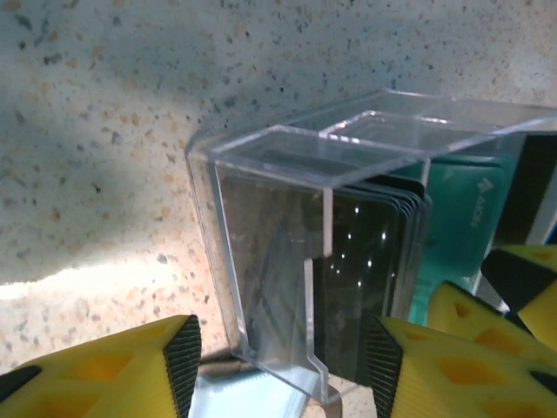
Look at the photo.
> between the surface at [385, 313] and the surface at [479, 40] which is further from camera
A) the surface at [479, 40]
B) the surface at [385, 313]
A
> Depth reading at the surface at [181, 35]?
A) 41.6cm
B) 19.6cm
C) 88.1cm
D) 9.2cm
D
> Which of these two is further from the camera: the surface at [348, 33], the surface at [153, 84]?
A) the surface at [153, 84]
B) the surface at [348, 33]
B
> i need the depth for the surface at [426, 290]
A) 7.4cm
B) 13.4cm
B
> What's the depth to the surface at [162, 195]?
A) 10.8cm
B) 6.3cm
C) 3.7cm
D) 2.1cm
A
